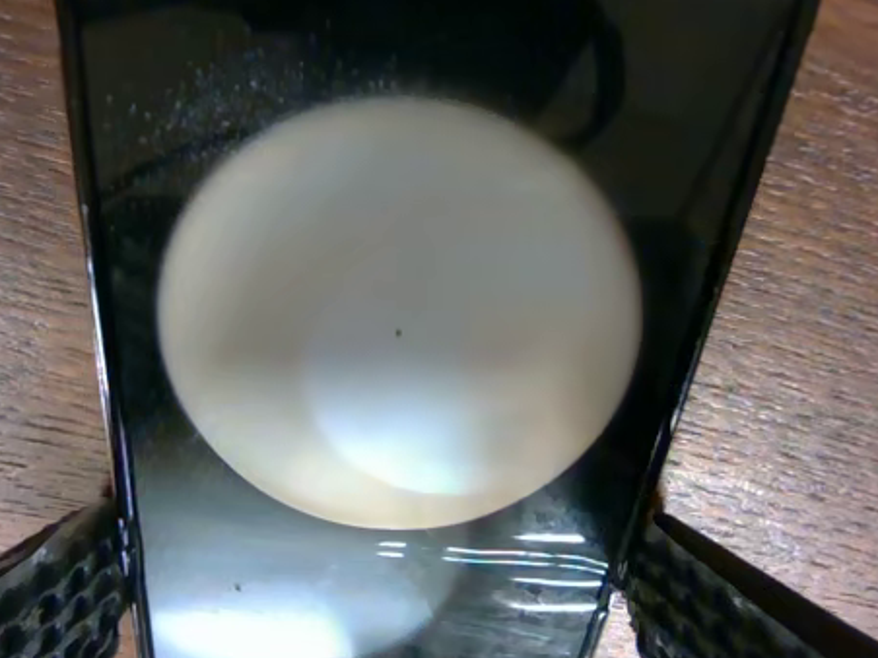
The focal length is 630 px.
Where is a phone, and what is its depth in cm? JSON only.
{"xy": [634, 59], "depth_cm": 6.4}
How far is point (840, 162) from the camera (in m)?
0.073
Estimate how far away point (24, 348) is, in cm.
8.4
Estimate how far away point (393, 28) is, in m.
0.063
